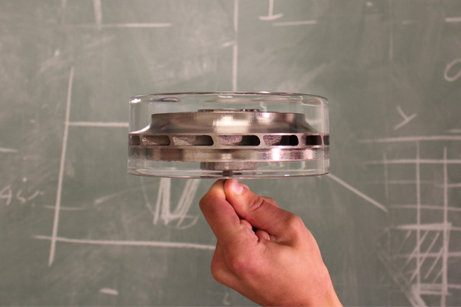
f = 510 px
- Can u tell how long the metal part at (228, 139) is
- 18.0 centimetres
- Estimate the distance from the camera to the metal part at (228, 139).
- 45.8 centimetres
